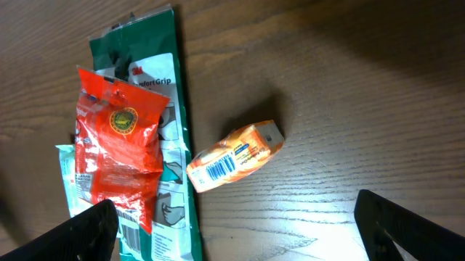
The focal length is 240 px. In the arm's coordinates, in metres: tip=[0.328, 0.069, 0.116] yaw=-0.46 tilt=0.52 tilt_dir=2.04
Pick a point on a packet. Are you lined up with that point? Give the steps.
Packet: at (225, 163)
Where the gripper would land: (290, 152)
Offset right in the image ≈ -0.038 m
Offset up in the image ≈ -0.002 m
Image right, in the arm's axes = (cos(yaw), sin(yaw)) = (cos(-0.46), sin(-0.46)) = (0.896, -0.444)
Image up, in the arm's axes = (-sin(yaw), cos(yaw)) = (0.444, 0.896)
Move = offset right × image right + offset up × image up = -0.038 × (0.896, -0.444) + (-0.002) × (0.444, 0.896) = (-0.035, 0.015) m
Goal = tip + move = (0.328, 0.069) + (-0.035, 0.015) = (0.293, 0.084) m
Length of the move = √((-0.035)² + 0.015²) = 0.038 m
Lined up (within 0.02 m)? 0.038 ≥ 0.02, so no
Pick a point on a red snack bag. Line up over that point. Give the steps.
Red snack bag: at (120, 109)
Where the gripper would land: (290, 152)
Offset right in the image ≈ -0.151 m
Offset up in the image ≈ 0.037 m
Image right, in the arm's axes = (cos(yaw), sin(yaw)) = (cos(-0.46), sin(-0.46)) = (0.896, -0.444)
Image up, in the arm's axes = (-sin(yaw), cos(yaw)) = (0.444, 0.896)
Move = offset right × image right + offset up × image up = -0.151 × (0.896, -0.444) + 0.037 × (0.444, 0.896) = (-0.119, 0.100) m
Goal = tip + move = (0.328, 0.069) + (-0.119, 0.100) = (0.209, 0.169) m
Length of the move = √((-0.119)² + 0.100²) = 0.155 m
Lined up to begin with (within 0.02 m)? 0.155 ≥ 0.02, so no
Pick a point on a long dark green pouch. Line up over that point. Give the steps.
Long dark green pouch: at (134, 48)
Where the gripper would land: (290, 152)
Offset right in the image ≈ -0.167 m
Offset up in the image ≈ 0.101 m
Image right, in the arm's axes = (cos(yaw), sin(yaw)) = (cos(-0.46), sin(-0.46)) = (0.896, -0.444)
Image up, in the arm's axes = (-sin(yaw), cos(yaw)) = (0.444, 0.896)
Move = offset right × image right + offset up × image up = -0.167 × (0.896, -0.444) + 0.101 × (0.444, 0.896) = (-0.105, 0.165) m
Goal = tip + move = (0.328, 0.069) + (-0.105, 0.165) = (0.223, 0.234) m
Length of the move = √((-0.105)² + 0.165²) = 0.196 m
Lined up to begin with (within 0.02 m)? 0.196 ≥ 0.02, so no
